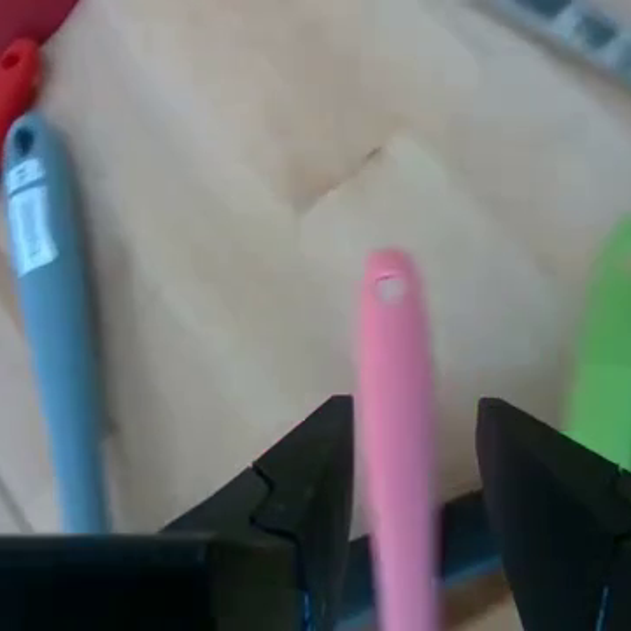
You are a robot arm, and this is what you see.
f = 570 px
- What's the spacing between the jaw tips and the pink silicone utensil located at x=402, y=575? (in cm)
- 4.3 cm
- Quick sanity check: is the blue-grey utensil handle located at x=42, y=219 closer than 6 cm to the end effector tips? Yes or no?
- no
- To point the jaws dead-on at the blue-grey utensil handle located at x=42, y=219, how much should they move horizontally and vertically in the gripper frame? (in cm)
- 11.4 cm left and 2.4 cm up
